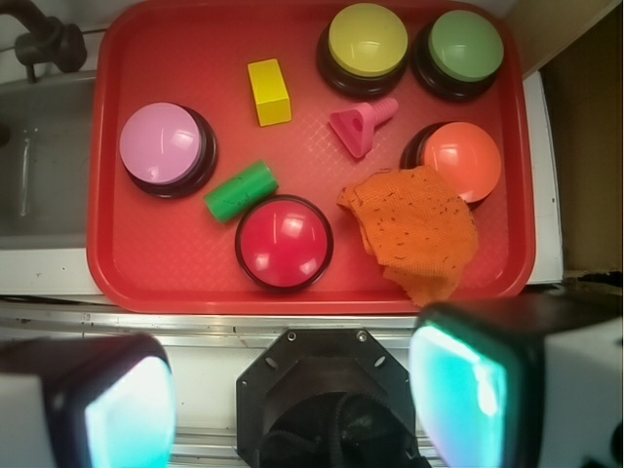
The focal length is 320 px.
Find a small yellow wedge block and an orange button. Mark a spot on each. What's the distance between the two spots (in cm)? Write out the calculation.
Small yellow wedge block: at (268, 91), depth ≈ 28.7 cm
Orange button: at (459, 162), depth ≈ 27.3 cm
Difference across the image ≈ 17.9 cm
Depth difference = 28.7 - 27.3 = 1.4 cm
Distance = √(difference across the image² + depth difference²) = √(17.9² + 1.4²) = 18.0 cm
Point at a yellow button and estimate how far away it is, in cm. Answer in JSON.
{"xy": [367, 44], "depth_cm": 27.4}
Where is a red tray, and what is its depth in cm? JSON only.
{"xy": [166, 264], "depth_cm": 30.3}
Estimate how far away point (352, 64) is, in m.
0.274
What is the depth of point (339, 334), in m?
0.281
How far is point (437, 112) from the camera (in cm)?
30.8
